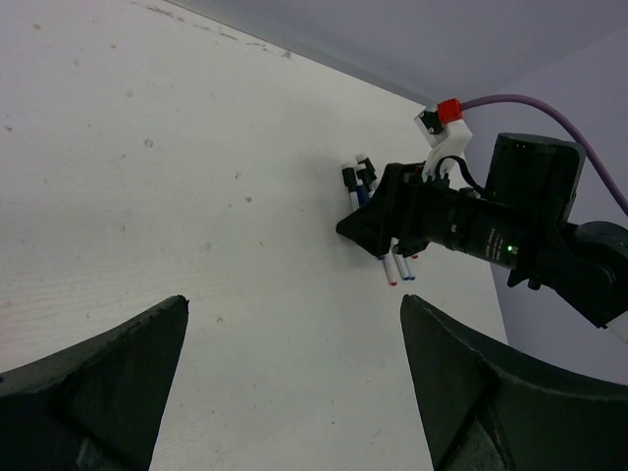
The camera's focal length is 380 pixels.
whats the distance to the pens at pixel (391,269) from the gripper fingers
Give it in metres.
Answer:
0.398 m.
